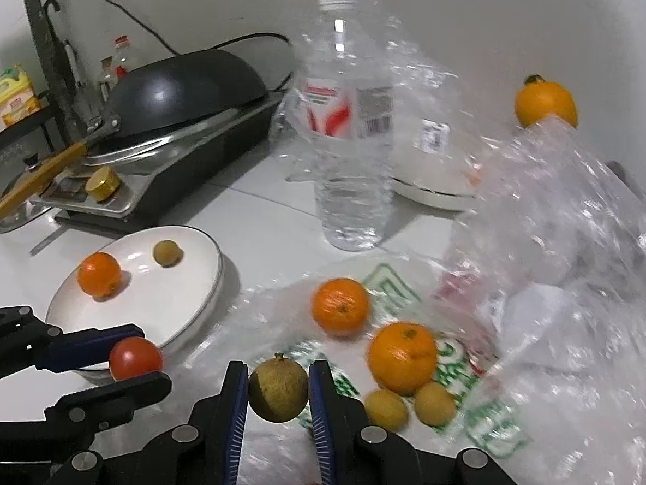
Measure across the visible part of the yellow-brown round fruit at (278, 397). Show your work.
True span ~ 2.7 cm
Edge pixels: (278, 353), (278, 423)
Apparent span = 423 - 353 = 70 px
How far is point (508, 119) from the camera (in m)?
0.397
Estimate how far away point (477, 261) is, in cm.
19.8
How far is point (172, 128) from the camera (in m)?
0.418
